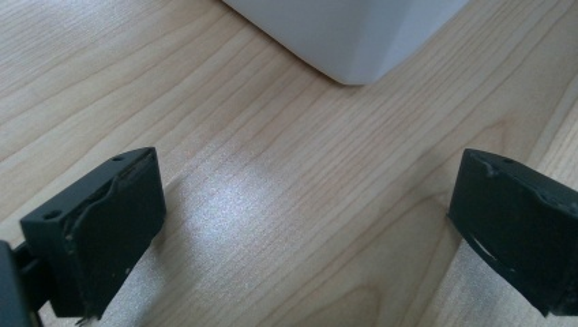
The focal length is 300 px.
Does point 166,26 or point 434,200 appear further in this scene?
point 166,26

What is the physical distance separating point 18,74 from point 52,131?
0.110 ft

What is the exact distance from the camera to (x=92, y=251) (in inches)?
2.39

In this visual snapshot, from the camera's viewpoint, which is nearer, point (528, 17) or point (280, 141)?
point (280, 141)

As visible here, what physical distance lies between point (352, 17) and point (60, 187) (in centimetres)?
11.3

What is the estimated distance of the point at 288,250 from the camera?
0.318 feet

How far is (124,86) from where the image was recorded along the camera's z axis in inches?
4.71

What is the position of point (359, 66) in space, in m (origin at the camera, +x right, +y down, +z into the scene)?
(0.025, -0.035, 0.106)

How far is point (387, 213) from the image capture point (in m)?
0.103

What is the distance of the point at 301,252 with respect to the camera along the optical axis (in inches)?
3.81

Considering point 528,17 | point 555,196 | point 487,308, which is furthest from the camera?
point 528,17

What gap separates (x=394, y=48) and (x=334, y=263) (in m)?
0.076

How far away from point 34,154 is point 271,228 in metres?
0.091

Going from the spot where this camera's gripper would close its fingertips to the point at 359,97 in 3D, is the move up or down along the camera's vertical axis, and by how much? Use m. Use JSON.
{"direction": "up", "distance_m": 0.022}

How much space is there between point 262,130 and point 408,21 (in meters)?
0.061

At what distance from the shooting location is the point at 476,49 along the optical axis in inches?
5.19

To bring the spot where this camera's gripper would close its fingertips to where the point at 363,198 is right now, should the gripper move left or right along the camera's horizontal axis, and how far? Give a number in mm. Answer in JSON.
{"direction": "right", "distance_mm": 21}

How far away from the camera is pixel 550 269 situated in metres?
0.061

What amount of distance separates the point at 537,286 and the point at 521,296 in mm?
38

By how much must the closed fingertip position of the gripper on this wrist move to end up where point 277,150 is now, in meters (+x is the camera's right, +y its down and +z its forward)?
(-0.009, 0.000, 0.003)

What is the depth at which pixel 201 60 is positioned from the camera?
0.126m

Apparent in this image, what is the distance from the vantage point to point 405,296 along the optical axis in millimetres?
92

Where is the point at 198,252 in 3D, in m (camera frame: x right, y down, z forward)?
(-0.029, 0.029, 0.096)

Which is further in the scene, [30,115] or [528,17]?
[528,17]

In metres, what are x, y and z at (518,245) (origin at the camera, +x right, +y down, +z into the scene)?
(0.053, 0.019, 0.067)

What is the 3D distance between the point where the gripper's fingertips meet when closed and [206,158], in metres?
0.035

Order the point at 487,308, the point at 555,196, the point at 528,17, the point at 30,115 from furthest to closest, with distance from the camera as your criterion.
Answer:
the point at 528,17 > the point at 30,115 > the point at 487,308 > the point at 555,196
